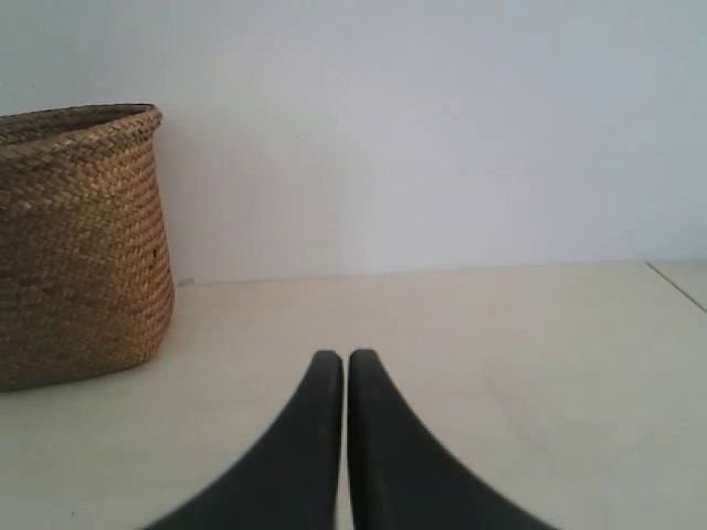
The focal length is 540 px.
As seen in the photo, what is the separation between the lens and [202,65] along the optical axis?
598mm

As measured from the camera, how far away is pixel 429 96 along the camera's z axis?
0.61m

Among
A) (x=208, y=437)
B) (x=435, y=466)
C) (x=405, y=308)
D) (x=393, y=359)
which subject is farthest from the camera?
(x=405, y=308)

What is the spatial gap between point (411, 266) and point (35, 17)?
1.660 ft

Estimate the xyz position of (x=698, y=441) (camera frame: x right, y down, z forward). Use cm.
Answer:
(25.9, 15.1, 40.9)

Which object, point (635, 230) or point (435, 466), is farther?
point (635, 230)

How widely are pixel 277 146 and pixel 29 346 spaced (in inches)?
12.64

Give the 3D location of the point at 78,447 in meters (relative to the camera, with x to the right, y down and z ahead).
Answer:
(-0.222, 0.170, 0.448)

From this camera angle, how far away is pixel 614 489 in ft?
1.23

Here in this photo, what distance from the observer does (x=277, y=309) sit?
0.64 m

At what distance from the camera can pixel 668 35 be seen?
1.917ft

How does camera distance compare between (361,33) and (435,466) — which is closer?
(435,466)

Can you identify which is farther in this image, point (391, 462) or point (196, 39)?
point (196, 39)

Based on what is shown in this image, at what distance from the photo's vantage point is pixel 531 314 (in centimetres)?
59.6

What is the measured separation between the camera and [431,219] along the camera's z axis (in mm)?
674

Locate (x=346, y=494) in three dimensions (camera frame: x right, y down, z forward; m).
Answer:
(-0.001, 0.047, 0.102)

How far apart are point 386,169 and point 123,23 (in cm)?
32.4

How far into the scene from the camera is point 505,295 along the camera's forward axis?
2.100 ft

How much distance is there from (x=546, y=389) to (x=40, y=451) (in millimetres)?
426

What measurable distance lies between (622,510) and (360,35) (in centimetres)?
48.4

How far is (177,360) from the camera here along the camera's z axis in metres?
0.56

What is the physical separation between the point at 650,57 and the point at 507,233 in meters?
0.24

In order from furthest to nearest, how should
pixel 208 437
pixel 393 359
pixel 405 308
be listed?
pixel 405 308 → pixel 393 359 → pixel 208 437
